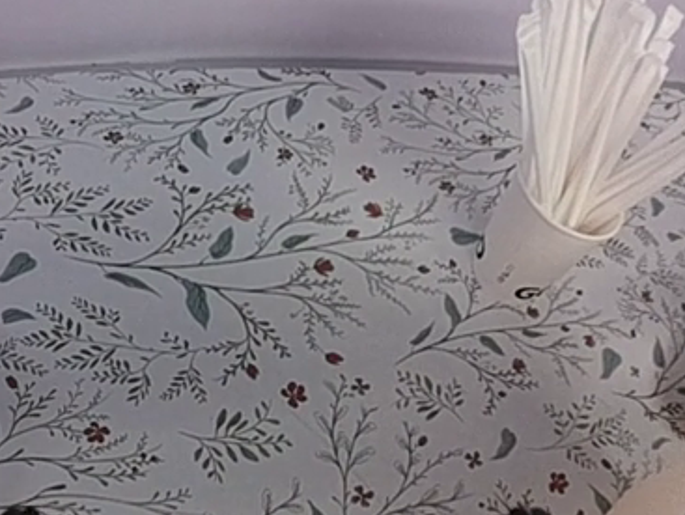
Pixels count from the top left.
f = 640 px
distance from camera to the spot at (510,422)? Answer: 43.4 cm
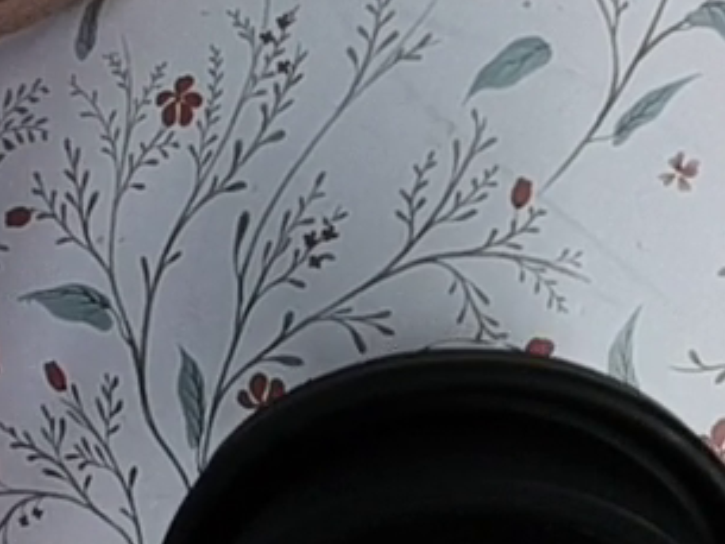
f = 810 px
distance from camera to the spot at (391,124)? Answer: 21.8 cm
